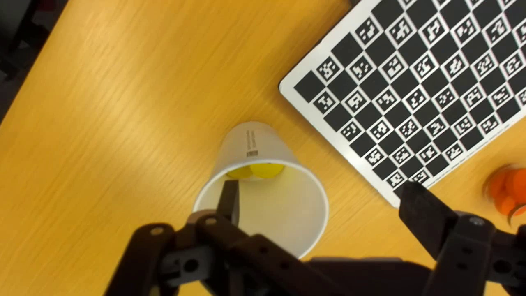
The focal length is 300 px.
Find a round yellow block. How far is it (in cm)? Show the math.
Position in the image: (265, 171)
Endpoints: (251, 170), (281, 170)
Apparent span = 281 - 251 = 30 px
Real span ≈ 2.8 cm
Depth = focal length · real span / apparent span = 300 · 2.8 / 30 = 28.0 cm
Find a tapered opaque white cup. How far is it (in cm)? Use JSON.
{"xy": [284, 204], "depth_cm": 25.3}
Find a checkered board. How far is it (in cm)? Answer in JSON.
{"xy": [406, 86], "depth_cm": 26.2}
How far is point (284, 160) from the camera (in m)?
0.175
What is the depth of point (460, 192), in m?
0.336
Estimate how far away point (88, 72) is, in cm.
24.8
